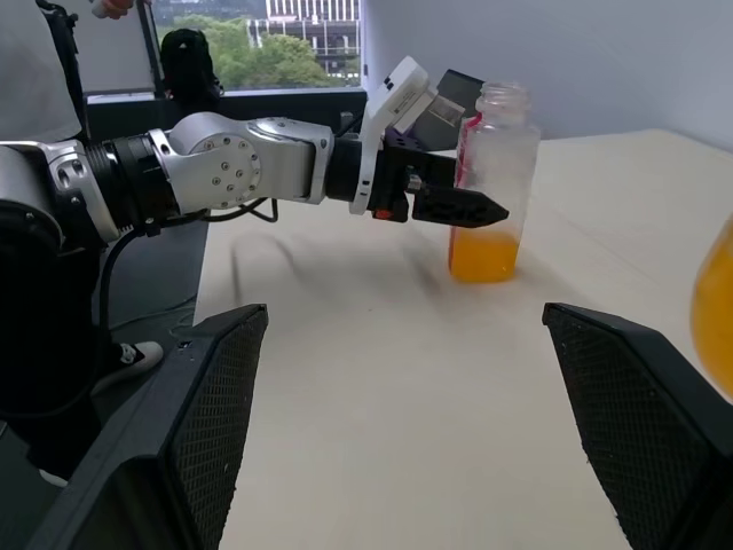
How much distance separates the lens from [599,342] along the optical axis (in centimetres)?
8.2

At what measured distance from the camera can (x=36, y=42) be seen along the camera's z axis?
2.684 feet

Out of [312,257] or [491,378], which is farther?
[312,257]

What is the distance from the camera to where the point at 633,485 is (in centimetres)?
7.2

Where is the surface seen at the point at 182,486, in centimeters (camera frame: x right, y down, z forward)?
(-2.4, 2.8, 6.0)

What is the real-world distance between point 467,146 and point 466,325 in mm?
133

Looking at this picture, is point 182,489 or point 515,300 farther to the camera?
point 515,300

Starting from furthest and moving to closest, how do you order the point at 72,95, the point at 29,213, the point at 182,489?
the point at 72,95
the point at 29,213
the point at 182,489

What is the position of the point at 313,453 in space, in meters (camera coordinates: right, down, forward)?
(-0.027, 0.095, 0.245)

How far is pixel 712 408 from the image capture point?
6.2cm

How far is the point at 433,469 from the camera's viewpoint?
9.27 inches

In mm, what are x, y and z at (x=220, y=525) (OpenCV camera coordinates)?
(-23, 40, 73)

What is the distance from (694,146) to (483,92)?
0.619m

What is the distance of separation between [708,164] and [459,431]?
2.126ft

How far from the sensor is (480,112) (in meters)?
0.322

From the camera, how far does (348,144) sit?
0.347 m

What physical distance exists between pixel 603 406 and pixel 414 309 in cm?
27.3

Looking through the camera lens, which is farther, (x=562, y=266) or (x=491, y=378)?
(x=562, y=266)

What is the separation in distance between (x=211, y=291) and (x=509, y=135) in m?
0.262

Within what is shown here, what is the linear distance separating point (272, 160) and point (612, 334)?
0.955ft

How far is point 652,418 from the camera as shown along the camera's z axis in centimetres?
6.7

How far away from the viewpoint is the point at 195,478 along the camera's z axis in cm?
6.3

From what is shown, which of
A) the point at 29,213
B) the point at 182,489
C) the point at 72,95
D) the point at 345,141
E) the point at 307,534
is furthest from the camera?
the point at 72,95
